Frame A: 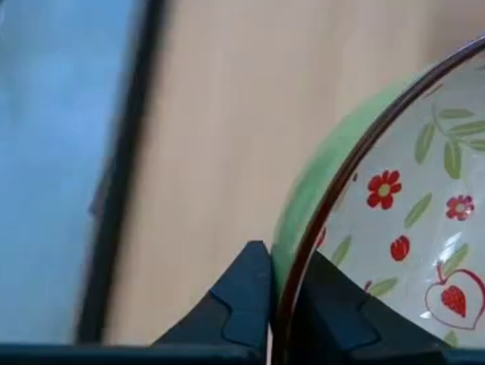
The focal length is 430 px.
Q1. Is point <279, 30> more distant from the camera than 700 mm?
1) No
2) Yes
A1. 1

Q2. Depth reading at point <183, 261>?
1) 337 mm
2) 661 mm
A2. 1

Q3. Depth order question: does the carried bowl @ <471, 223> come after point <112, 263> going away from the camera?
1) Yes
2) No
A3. 2

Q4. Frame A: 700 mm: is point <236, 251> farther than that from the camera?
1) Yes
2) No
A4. 2

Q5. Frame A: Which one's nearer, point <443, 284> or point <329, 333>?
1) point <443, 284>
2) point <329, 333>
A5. 2

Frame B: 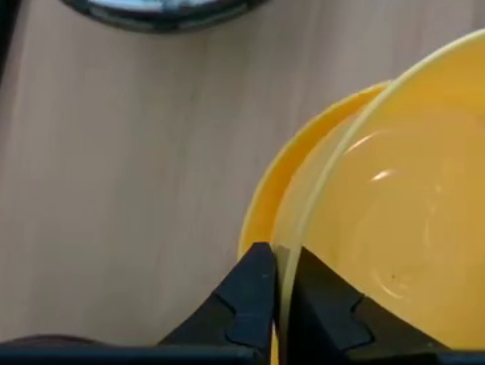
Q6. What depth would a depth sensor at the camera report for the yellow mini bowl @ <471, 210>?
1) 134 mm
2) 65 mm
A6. 1

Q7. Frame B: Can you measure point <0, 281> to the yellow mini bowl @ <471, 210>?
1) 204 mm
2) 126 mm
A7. 1

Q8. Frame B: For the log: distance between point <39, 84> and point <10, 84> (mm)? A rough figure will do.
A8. 19 mm.

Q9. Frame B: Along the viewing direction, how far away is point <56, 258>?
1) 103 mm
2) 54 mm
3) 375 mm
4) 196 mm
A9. 4

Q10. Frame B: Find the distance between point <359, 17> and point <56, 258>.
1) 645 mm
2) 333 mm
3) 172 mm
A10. 3

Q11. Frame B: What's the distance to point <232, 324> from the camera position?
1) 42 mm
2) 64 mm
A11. 2

